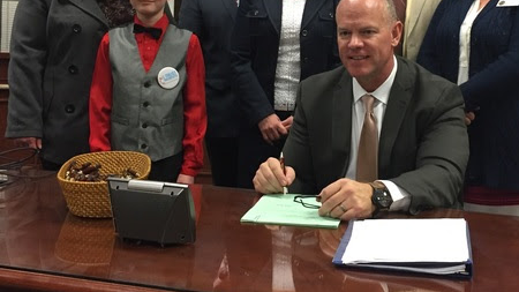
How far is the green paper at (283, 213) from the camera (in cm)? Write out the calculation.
Endpoints: (242, 216), (340, 222)
Real span ≈ 23.9 cm
Span in pixels = √((340 - 242)² + (222 - 216)²) = 98 px
Focal length ≈ 650 px
Distance = focal length · real span / span in pixels = 650 · 23.9 / 98 = 158.5 cm
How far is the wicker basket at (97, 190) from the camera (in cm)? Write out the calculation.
Endpoints: (56, 173), (149, 173)
Real span ≈ 22.1 cm
Span in pixels = 149 - 56 = 93 px
Distance = focal length · real span / span in pixels = 650 · 22.1 / 93 = 154.5 cm
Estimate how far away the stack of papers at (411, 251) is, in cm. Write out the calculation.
Endpoints: (337, 247), (471, 248)
Real span ≈ 27.8 cm
Span in pixels = √((471 - 337)² + (248 - 247)²) = 134 px
Distance = focal length · real span / span in pixels = 650 · 27.8 / 134 = 134.9 cm
